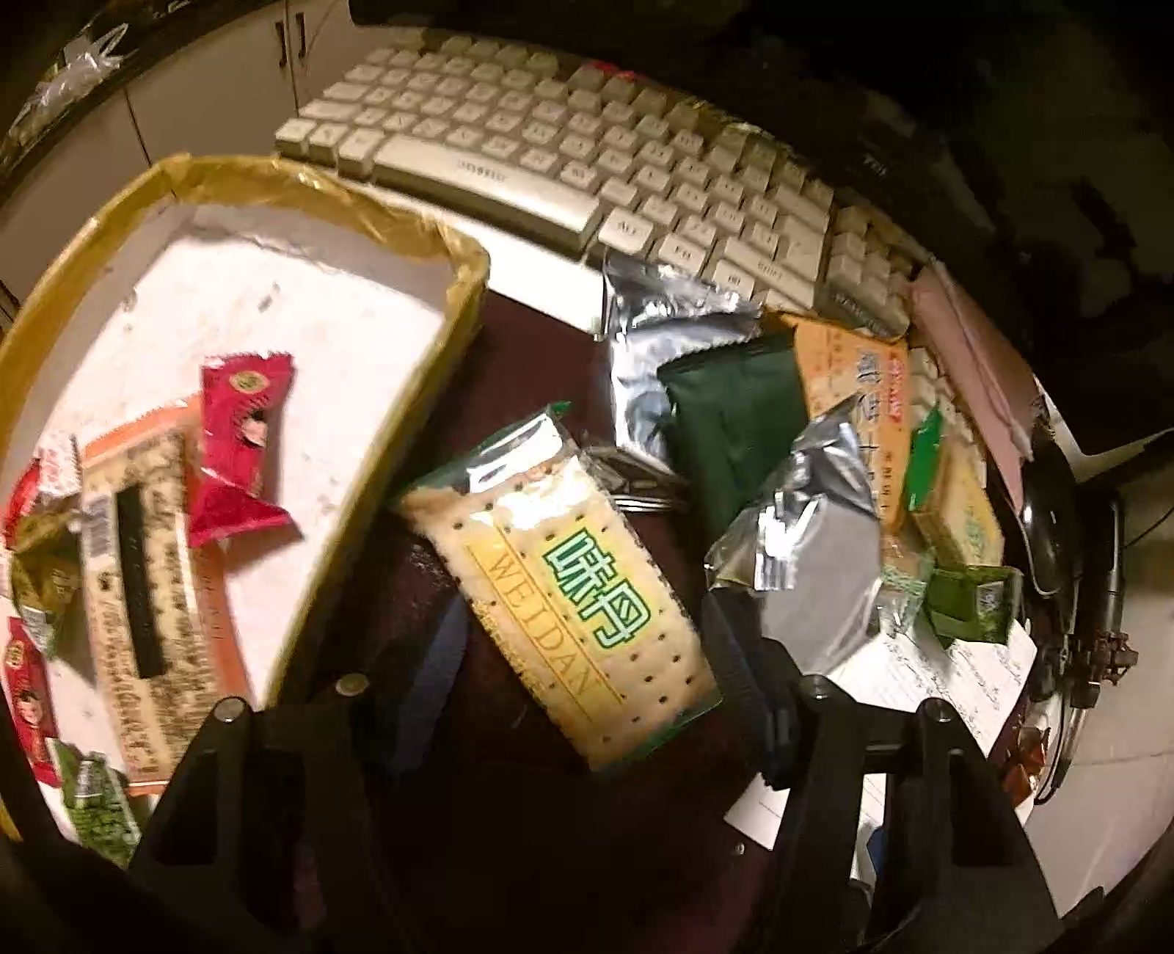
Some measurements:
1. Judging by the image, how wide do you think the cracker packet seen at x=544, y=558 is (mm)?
roughly 44 millimetres
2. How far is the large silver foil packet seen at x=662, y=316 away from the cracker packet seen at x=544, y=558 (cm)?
roughly 8.5 centimetres
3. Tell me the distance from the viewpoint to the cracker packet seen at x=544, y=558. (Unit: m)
Estimated at 0.110 metres.
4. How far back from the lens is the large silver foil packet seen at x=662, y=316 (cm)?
About 13.7 centimetres.
